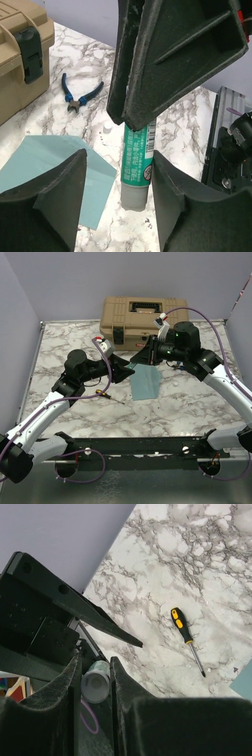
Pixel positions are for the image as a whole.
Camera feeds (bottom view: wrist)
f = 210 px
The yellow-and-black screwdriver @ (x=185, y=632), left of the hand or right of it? The answer is right.
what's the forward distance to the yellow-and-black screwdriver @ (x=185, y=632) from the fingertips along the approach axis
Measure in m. 0.201m more.
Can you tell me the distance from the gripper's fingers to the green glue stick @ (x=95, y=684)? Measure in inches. The green glue stick @ (x=95, y=684) is 0.9in away.
